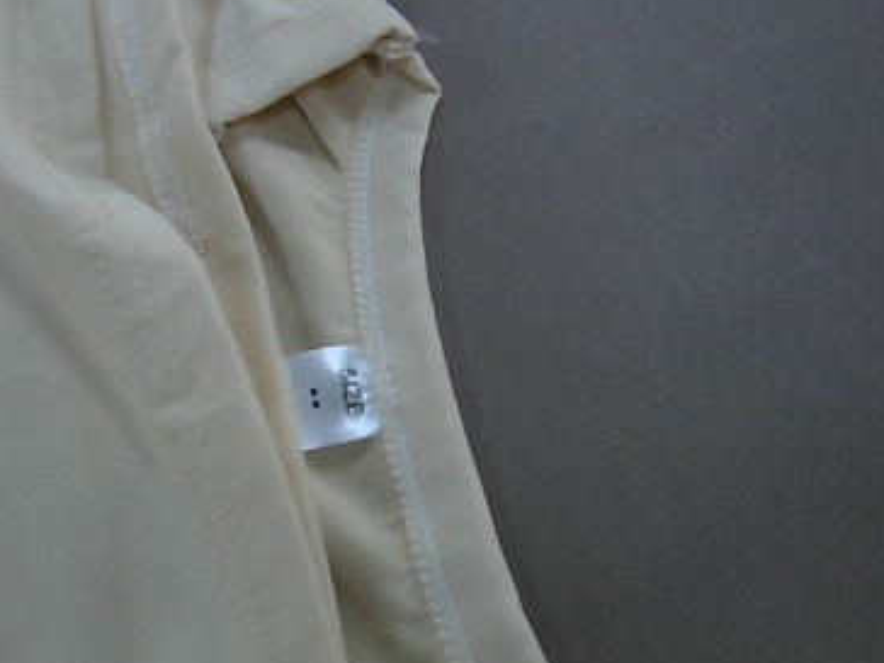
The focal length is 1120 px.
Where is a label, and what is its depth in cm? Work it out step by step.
Position in the image: (329, 380)
Edge pixels: (296, 402), (370, 388)
Size in the image = √((370 - 296)² + (402 - 388)²) = 75 px
Physical size ≈ 1.5 cm
Depth = focal length × physical size / size in the image = 1120 × 1.5 / 75 = 22.4 cm
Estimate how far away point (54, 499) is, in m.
0.220
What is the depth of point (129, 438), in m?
0.222
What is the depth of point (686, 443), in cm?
20.8
